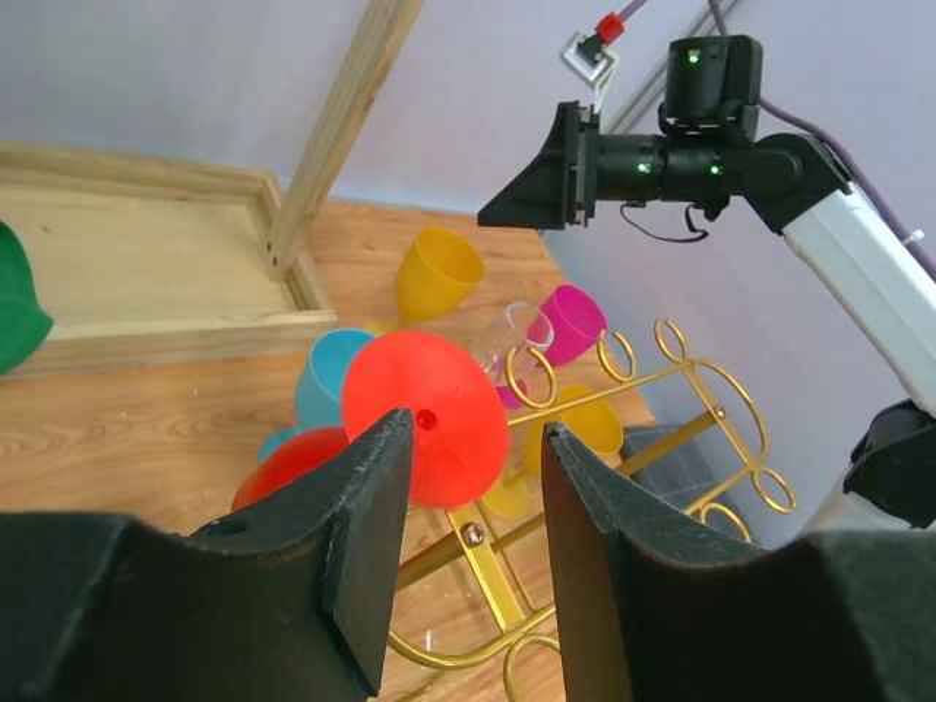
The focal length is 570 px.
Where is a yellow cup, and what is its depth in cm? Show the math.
Location: (430, 284)
Edges: (398, 309), (466, 241)
Span in pixels = √((466 − 398)² + (309 − 241)²) = 96 px
Real span ≈ 10.8 cm
Depth = focal length × real span / span in pixels = 570 × 10.8 / 96 = 64.1 cm
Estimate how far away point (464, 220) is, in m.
0.987
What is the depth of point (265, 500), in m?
0.087
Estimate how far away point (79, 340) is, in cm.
46.4
